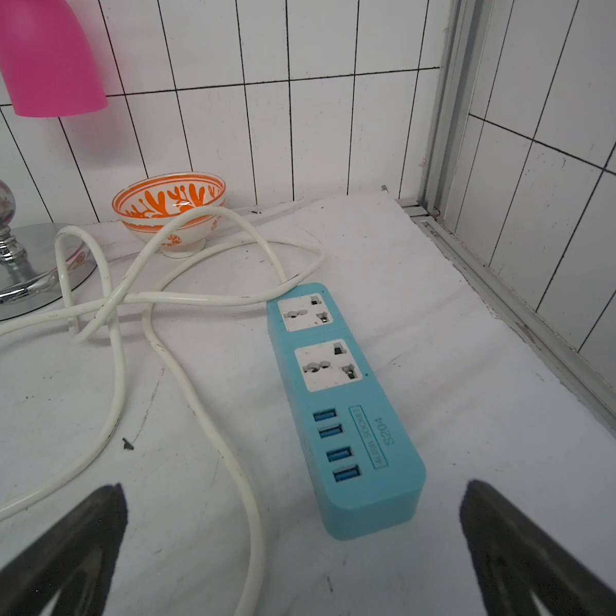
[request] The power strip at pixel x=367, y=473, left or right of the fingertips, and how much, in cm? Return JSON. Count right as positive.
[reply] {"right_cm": 3.5}
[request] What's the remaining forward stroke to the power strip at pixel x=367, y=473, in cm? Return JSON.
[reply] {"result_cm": 4.9}
